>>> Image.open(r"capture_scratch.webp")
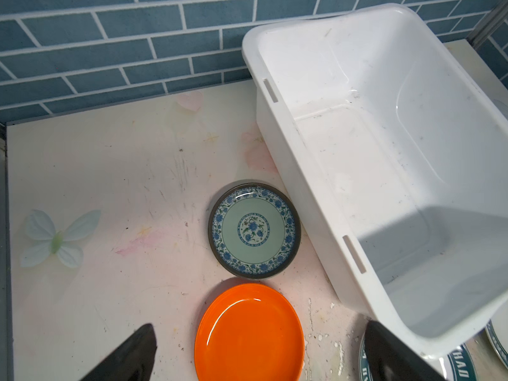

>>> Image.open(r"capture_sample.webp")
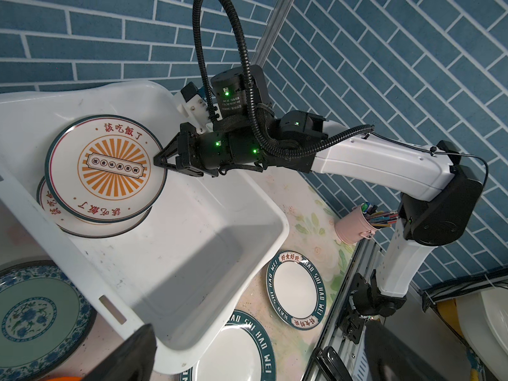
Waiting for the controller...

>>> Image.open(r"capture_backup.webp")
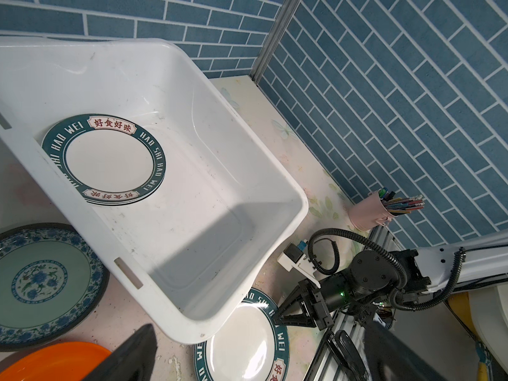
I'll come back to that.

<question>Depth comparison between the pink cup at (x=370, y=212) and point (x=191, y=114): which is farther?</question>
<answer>The pink cup at (x=370, y=212) is further.</answer>
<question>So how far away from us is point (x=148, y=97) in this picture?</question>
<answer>Estimated at 484 millimeters.</answer>
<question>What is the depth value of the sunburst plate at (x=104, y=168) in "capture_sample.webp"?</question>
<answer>375 millimeters.</answer>
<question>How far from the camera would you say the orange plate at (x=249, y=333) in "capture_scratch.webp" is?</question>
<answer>I'd say 298 millimeters.</answer>
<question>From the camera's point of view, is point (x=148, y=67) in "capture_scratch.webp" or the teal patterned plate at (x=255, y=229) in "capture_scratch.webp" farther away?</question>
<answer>Point (x=148, y=67) in "capture_scratch.webp" is further.</answer>
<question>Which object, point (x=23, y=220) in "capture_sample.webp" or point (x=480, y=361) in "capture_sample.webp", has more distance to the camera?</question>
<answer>That would be point (x=480, y=361) in "capture_sample.webp".</answer>
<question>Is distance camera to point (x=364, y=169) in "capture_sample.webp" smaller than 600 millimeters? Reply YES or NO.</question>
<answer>YES</answer>
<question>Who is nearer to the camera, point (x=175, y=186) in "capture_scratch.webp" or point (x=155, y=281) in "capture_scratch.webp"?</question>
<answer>That would be point (x=155, y=281) in "capture_scratch.webp".</answer>
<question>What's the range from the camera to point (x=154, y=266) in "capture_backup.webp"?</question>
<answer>The camera is 357 millimeters from point (x=154, y=266) in "capture_backup.webp".</answer>
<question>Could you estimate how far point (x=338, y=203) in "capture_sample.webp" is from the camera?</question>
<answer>It's 852 millimeters away.</answer>
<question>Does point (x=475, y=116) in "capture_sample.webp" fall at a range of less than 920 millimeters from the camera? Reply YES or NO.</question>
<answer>YES</answer>
